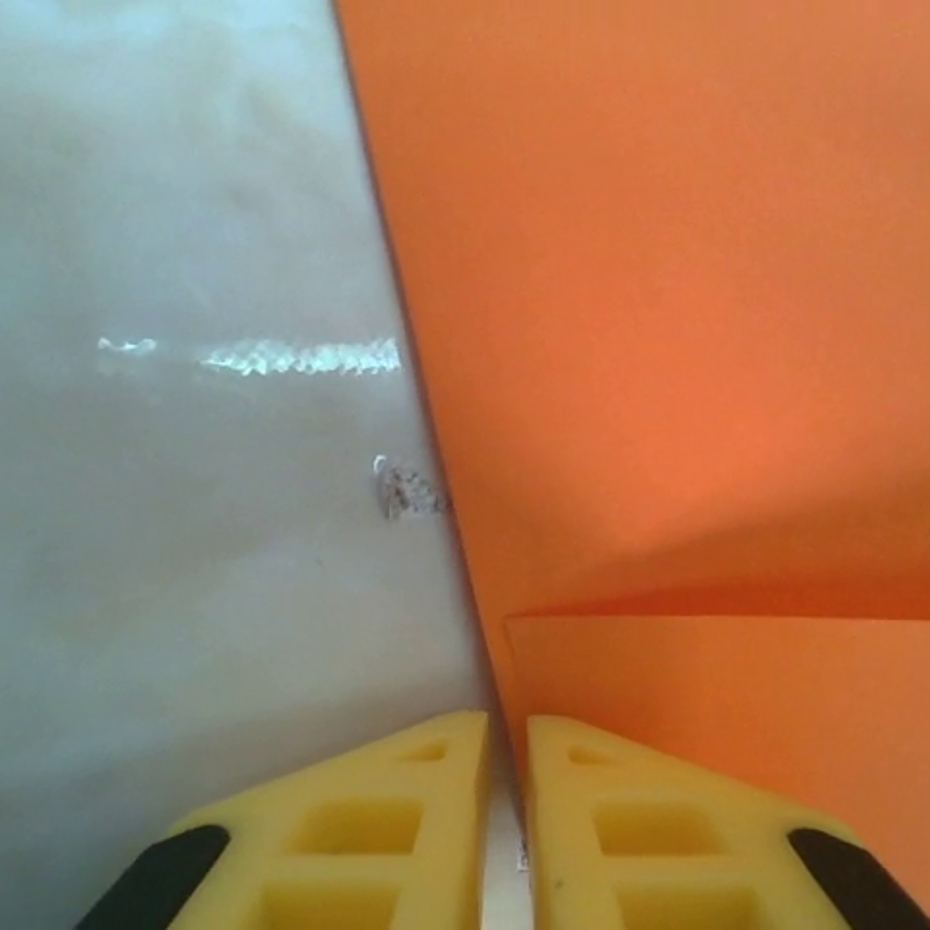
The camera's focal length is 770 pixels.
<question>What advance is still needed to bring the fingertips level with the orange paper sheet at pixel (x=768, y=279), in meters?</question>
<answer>Still 0.030m.</answer>
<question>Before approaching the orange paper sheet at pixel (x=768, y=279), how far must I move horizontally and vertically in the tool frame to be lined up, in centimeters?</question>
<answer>To center the orange paper sheet at pixel (x=768, y=279) on the tool axis, the gripper moves 3.3cm to the right and 5.1cm up.</answer>
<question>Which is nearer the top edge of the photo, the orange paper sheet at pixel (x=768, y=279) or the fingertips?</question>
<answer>The orange paper sheet at pixel (x=768, y=279) is nearer the top of the photo than the fingertips.</answer>
